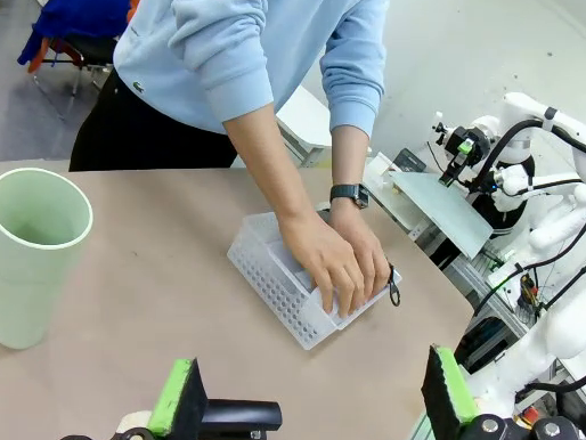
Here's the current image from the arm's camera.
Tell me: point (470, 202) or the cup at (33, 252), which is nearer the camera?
the cup at (33, 252)
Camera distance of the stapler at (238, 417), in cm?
37.0 cm
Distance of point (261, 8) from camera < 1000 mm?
yes
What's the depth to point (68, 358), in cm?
35.3 cm
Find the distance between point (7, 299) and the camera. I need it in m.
0.274 m
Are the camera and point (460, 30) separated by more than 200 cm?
yes
